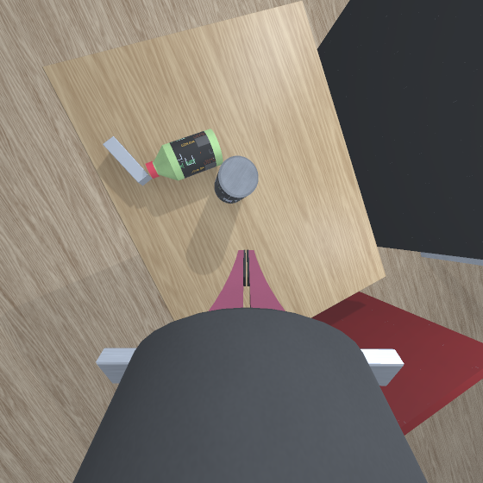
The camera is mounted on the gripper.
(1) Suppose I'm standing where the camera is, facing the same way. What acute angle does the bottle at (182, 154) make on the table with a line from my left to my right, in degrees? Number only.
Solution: 23
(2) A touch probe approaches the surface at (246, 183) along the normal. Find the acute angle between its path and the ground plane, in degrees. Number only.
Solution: 90
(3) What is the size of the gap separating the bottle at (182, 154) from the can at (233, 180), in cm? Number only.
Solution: 1
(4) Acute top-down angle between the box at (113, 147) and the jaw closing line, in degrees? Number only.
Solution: 50
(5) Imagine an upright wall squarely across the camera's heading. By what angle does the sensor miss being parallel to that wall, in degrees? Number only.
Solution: 77
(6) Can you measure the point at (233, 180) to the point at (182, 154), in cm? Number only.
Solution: 11
